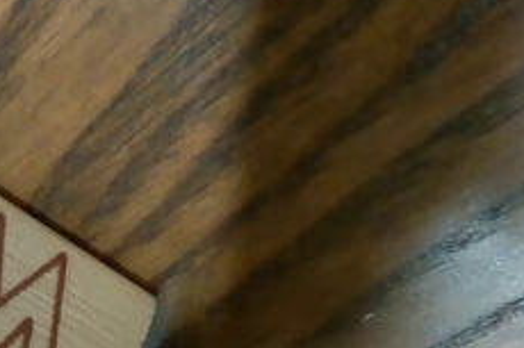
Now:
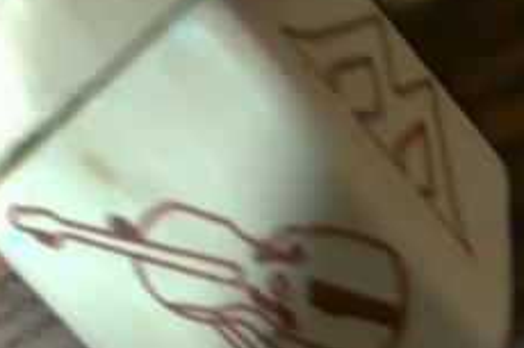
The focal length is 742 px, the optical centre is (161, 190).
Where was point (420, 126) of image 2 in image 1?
[24, 324]
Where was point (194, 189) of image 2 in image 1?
out of view
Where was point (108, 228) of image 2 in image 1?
out of view
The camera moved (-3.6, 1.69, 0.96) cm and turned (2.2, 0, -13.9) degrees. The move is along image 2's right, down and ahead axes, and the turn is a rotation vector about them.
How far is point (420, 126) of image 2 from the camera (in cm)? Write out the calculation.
In image 1: (24, 324)
Lens distortion: small
Corrected for the turn = (24, 324) rotated by (-2.2, 0, 13.9) degrees = (-9, 316)
Disparity in x = -9 - 420 = -429 px
Pixels from centre = -9 - 161 = -170 px
Depth = (focal length · move right - pixels from centre · move ahead) / disparity = (742 · (-3.6) - (-170) · 0.96) / (-429) = (-2671.2 - (-163.2)) / (-429) = -2508 / (-429) = 5.8 cm
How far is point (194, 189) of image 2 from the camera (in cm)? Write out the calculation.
In image 1: out of view, so can't triangulate
Depth by eye ≈ 5.2 cm
